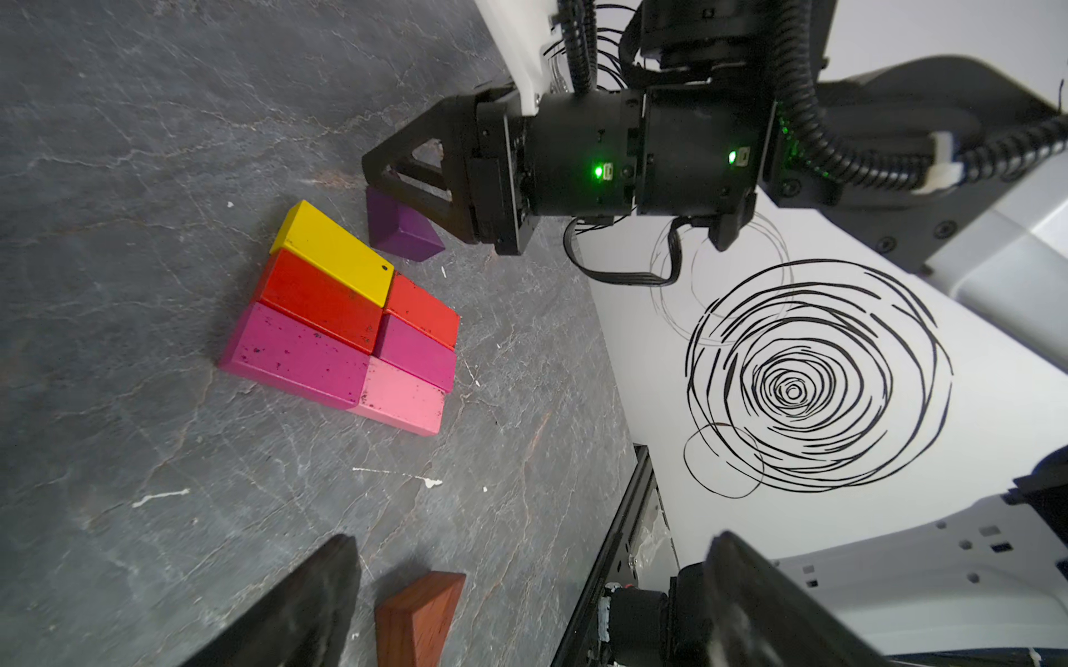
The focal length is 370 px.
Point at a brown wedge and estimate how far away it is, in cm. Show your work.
Position in the image: (418, 615)
Edges: (375, 619), (453, 619)
Size in pixels = 453 - 375 = 78 px
Real size: about 4.0 cm
Distance from the camera = focal length * real size / size in pixels = 370 * 4.0 / 78 = 19.0 cm
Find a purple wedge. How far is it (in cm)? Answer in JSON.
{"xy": [399, 228], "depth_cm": 23.2}
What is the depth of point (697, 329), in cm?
59.3
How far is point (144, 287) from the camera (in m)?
0.148
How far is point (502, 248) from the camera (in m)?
0.190
